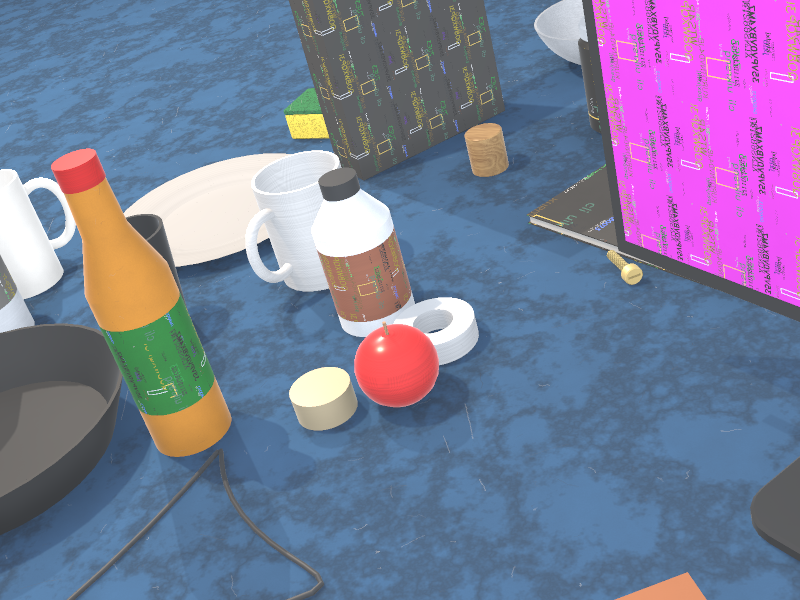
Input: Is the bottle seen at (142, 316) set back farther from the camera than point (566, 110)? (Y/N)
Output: N.
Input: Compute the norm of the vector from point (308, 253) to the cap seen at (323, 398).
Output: approx 191 mm
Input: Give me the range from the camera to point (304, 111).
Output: It's roughly 1199 mm from the lens.
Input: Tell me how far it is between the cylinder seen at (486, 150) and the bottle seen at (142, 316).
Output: 431 mm
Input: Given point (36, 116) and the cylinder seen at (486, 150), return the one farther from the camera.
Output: Point (36, 116), by depth.
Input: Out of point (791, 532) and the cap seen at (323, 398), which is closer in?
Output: Point (791, 532), by the look of it.
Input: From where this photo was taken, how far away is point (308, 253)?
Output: It's roughly 905 mm from the lens.
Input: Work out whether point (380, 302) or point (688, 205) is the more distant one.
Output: Farther: point (380, 302)
